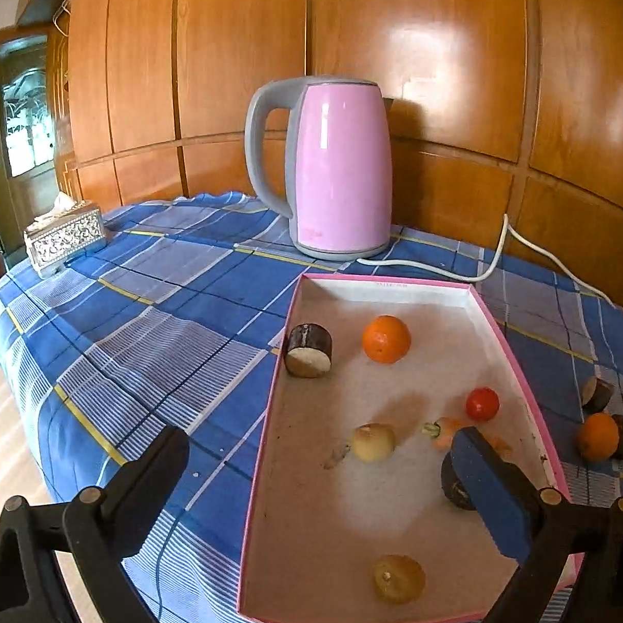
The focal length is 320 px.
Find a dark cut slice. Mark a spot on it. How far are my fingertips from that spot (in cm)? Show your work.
Where the fingertips would meet: at (318, 417), depth ≈ 13.1 cm
Dark cut slice: at (309, 350), depth ≈ 22.4 cm
Forward = object depth − fingertip depth = 22.4 − 13.1 = 9.3 cm
Right of the fingertips ≈ -0.7 cm
Down from the fingertips ≈ -2.3 cm
Distance = √(forward² + right² + down²) = √(9.3² + (-0.7)² + (-2.3)²) = 9.6 cm
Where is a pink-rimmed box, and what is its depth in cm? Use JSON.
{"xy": [317, 529], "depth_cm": 15.3}
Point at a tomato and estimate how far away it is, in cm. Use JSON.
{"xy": [482, 402], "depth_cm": 19.8}
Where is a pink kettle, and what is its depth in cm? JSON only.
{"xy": [337, 147], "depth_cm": 31.6}
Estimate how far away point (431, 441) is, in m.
0.194
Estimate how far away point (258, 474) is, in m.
0.157
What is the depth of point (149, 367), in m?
0.249
